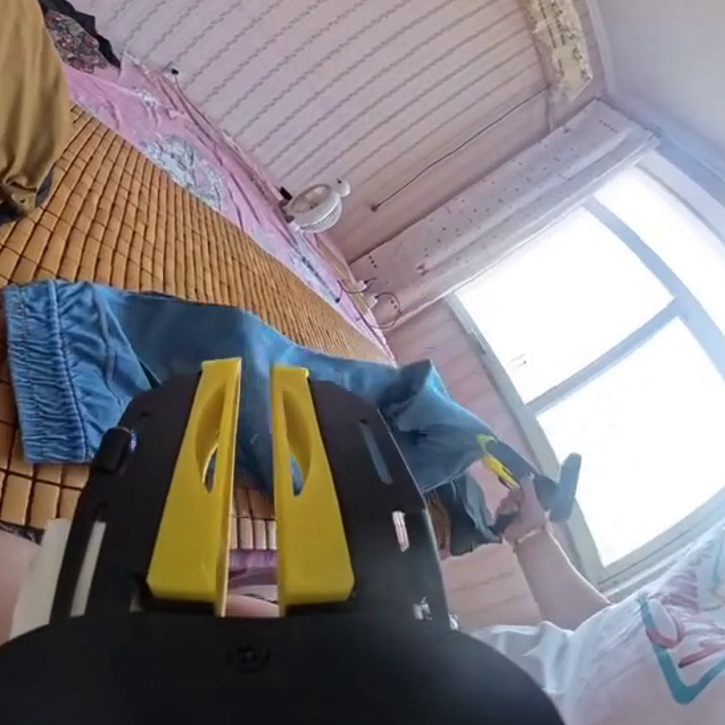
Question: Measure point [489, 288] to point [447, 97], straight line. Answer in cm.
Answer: roughly 134.1 centimeters

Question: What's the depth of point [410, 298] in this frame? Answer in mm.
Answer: It's roughly 2500 millimeters from the lens.

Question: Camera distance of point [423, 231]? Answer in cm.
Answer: The depth is 271.4 centimeters.

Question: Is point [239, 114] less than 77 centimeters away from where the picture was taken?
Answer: No

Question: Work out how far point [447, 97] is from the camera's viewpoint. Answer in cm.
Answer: Around 211.6 centimeters.

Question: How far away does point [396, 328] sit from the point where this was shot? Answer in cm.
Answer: 260.2 centimeters from the camera.

